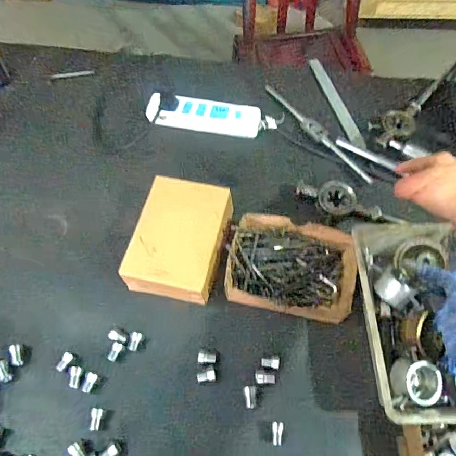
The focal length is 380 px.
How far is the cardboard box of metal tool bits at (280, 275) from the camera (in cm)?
54.1
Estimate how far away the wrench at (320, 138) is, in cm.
69.4
